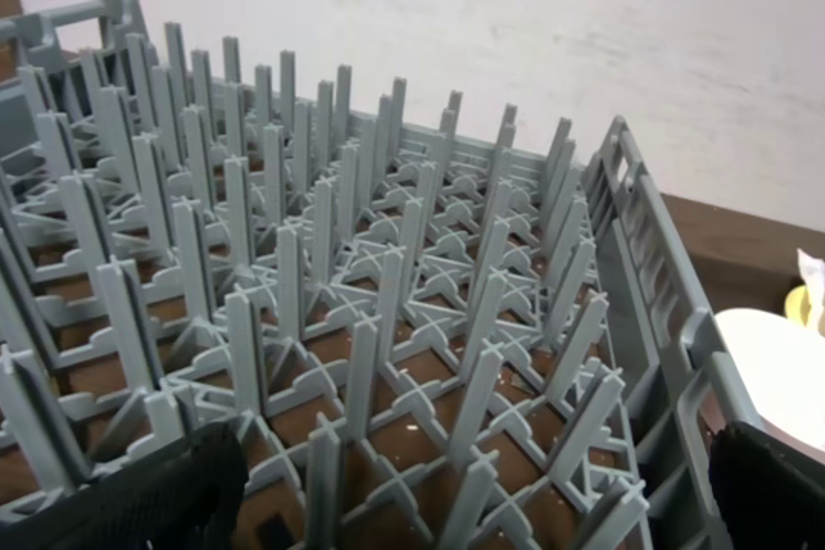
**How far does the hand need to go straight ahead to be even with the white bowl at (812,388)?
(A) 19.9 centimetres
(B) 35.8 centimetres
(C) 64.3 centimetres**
A

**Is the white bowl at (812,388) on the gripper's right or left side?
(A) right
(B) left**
A

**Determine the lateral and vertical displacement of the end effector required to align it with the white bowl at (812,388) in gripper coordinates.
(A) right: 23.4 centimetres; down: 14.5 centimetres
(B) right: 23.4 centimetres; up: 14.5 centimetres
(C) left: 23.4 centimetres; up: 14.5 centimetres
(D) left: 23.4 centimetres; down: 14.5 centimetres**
A

